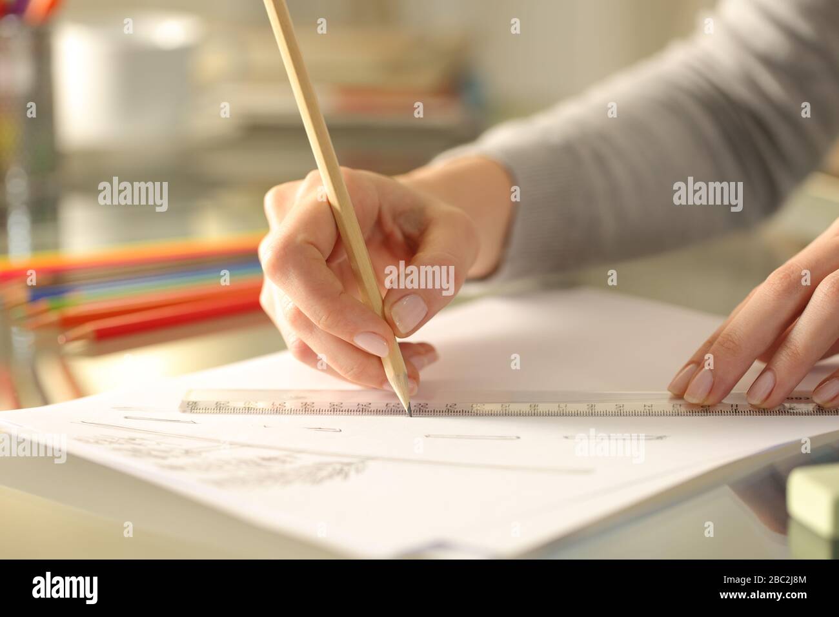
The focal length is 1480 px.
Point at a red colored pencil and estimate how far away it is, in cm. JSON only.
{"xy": [139, 304], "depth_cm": 64.7}
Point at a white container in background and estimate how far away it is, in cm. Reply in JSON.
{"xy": [125, 81], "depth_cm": 89.4}
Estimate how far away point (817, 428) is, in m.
0.499
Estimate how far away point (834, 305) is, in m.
0.515
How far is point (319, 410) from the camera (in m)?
0.526
